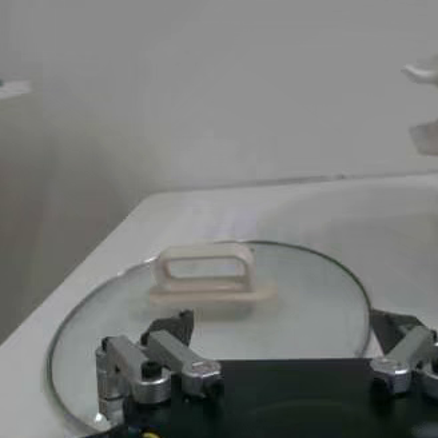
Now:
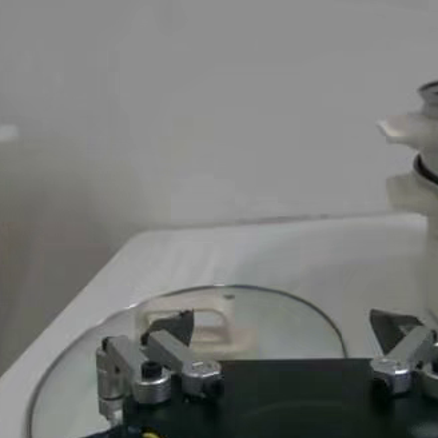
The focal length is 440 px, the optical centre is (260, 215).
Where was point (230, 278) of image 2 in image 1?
[249, 234]
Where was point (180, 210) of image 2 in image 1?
[195, 170]
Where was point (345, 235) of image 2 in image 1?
[363, 194]
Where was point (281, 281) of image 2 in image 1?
[298, 237]
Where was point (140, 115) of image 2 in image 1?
[153, 71]
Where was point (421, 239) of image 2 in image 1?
out of view
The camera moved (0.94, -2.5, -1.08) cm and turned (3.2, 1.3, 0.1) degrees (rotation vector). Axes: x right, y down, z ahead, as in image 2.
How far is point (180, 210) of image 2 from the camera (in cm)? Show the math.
In image 1: (195, 170)
Lens distortion: small
With the camera's turn undone = (195, 170) rotated by (-3.2, -1.3, -0.1) degrees = (185, 195)
Shift in y = 195 - 210 = -15 px
Pixels from centre = 195 - 215 = -20 px
Depth = (focal length · move down - pixels from centre · move ahead) / shift = (440 · (-2.5) - (-20) · (-1.08)) / (-15) = (-1100 - 21.6) / (-15) = -1121.6 / (-15) = 74.8 cm
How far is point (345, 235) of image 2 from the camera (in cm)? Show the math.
In image 1: (363, 194)
Lens distortion: small
With the camera's turn undone = (363, 194) rotated by (-3.2, -1.3, -0.1) degrees = (352, 218)
Shift in y = 218 - 235 = -17 px
Pixels from centre = 218 - 215 = 3 px
Depth = (focal length · move down - pixels from centre · move ahead) / shift = (440 · (-2.5) - 3 · (-1.08)) / (-17) = (-1100 - (-3.24)) / (-17) = -1096.76 / (-17) = 64.5 cm
